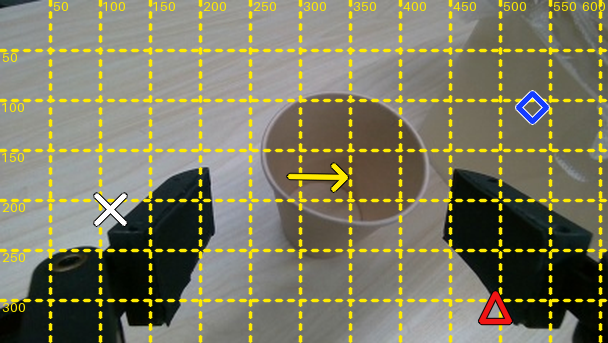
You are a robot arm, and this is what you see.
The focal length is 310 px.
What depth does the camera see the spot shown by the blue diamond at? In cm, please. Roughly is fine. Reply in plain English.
The spot shown by the blue diamond sits 15 cm from the camera.

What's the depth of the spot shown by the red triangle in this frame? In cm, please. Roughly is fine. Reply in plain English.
By my estimate, the spot shown by the red triangle is 19 cm from the camera.

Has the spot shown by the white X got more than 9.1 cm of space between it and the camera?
Yep

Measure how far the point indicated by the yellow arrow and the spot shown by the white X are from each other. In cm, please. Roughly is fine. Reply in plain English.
A string stretched from the point indicated by the yellow arrow to the spot shown by the white X would measure 15 cm.

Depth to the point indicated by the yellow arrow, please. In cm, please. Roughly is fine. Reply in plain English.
In camera coordinates, the point indicated by the yellow arrow has a depth of 21 cm.

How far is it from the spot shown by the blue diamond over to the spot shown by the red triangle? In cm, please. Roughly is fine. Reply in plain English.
A string stretched from the spot shown by the blue diamond to the spot shown by the red triangle would measure 12 cm.

